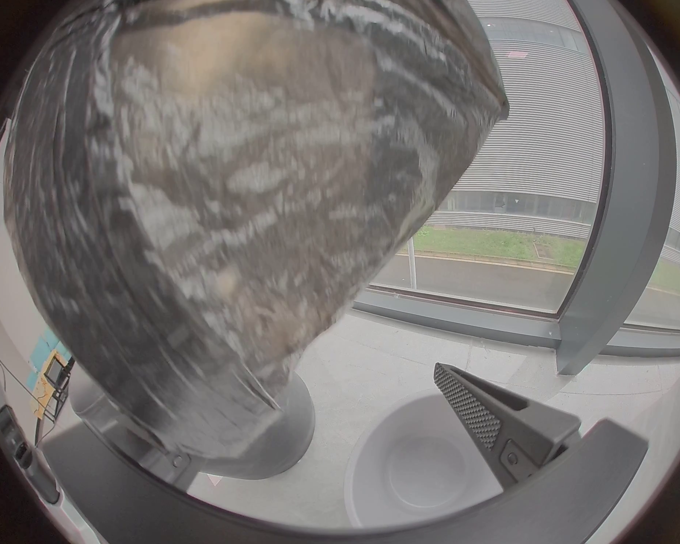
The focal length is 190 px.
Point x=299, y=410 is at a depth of 13.4 inches.
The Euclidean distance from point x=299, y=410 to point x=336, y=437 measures 5.1 inches.
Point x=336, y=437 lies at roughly 14.2 inches from the camera.
